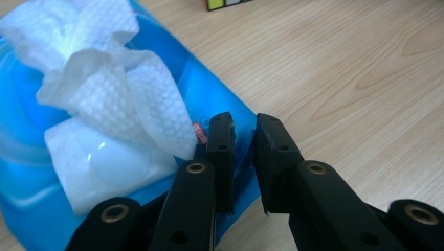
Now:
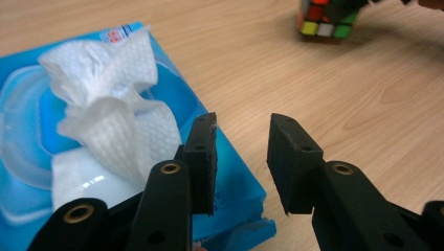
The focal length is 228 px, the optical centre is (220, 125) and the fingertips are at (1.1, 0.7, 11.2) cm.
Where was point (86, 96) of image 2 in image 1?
[63, 61]
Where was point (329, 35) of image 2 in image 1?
out of view
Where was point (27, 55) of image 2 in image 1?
out of view
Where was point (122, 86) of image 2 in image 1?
[101, 44]
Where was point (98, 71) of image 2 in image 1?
[69, 31]
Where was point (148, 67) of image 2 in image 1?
[125, 16]
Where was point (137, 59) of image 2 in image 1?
[110, 8]
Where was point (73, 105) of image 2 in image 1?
[49, 71]
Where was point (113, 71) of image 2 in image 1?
[85, 28]
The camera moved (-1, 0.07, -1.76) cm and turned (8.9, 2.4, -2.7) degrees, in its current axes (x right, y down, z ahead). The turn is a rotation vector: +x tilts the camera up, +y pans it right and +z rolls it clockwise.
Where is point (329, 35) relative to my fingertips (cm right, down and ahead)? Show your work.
Same point in image 1: out of view, so can't triangulate
Depth ≈ 26.0 cm
Right of the camera ≈ 12.5 cm
Down from the camera ≈ -10.4 cm
Offset = (right, down, depth) − fingertips = (12.5, -10.4, 26.0) − (1.1, 0.7, 11.2) = (11.4, -11.1, 14.8) cm
Would the fingertips close on that exact spot? no
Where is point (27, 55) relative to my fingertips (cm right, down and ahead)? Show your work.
Same point in image 1: out of view, so can't triangulate
Depth ≈ 16.5 cm
Right of the camera ≈ -14.2 cm
Down from the camera ≈ -5.1 cm
Offset = (right, down, depth) − fingertips = (-14.2, -5.1, 16.5) − (1.1, 0.7, 11.2) = (-15.3, -5.8, 5.3) cm
Would the fingertips close on that exact spot? no
